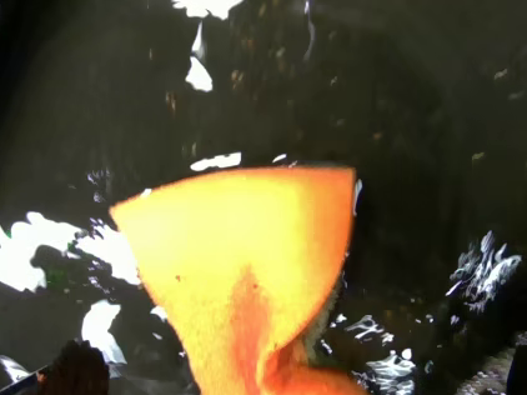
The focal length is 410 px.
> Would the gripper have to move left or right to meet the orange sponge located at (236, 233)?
left
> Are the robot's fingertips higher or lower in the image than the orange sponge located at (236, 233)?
lower
